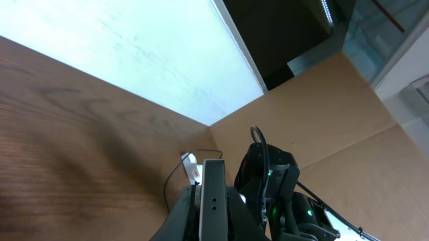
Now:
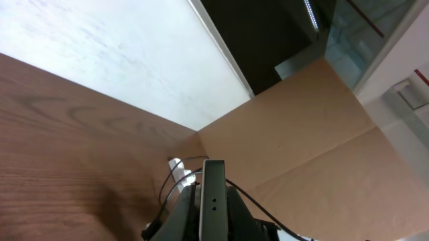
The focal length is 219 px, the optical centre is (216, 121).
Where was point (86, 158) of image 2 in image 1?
[101, 151]
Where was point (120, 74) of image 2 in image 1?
[135, 67]
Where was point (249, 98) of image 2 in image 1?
[262, 93]
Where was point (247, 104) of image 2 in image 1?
[260, 99]
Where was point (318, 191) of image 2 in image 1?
[332, 190]
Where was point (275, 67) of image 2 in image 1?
[288, 63]
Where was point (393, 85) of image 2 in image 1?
[411, 82]
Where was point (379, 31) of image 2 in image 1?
[399, 25]
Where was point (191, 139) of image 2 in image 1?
[202, 134]
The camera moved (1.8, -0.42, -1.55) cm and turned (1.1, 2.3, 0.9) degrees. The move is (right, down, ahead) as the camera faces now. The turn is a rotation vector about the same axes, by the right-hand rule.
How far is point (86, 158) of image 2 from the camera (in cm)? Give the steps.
In image 1: (101, 151)
Lens distortion: small
Corrected for the turn = (101, 151) rotated by (-1.1, -2.3, -0.9) degrees = (90, 158)
Disparity in x = 90 - 86 = 4 px, too small to triangulate
Depth ≈ 47.8 cm
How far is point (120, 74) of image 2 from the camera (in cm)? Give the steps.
In image 1: (135, 67)
Lens distortion: small
Corrected for the turn = (135, 67) rotated by (-1.1, -2.3, -0.9) degrees = (124, 72)
Disparity in x = 124 - 120 = 4 px, too small to triangulate
Depth ≈ 61.9 cm
